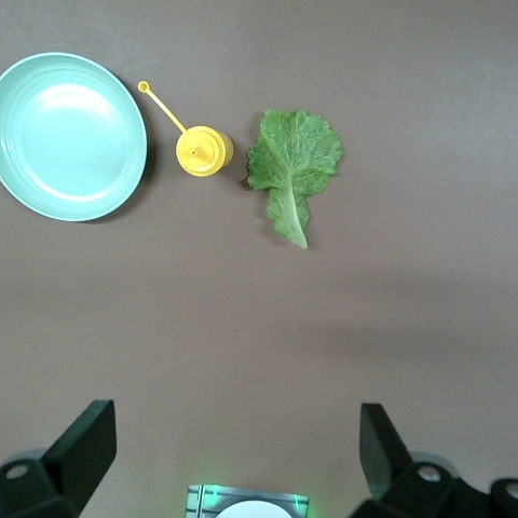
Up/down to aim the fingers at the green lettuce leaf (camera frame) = up
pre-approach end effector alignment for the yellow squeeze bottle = left by 4.8cm, up by 13.6cm
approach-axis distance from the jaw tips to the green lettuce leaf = 37.6cm
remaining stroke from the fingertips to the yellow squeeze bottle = 24.4cm
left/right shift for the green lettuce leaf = right by 4.4cm
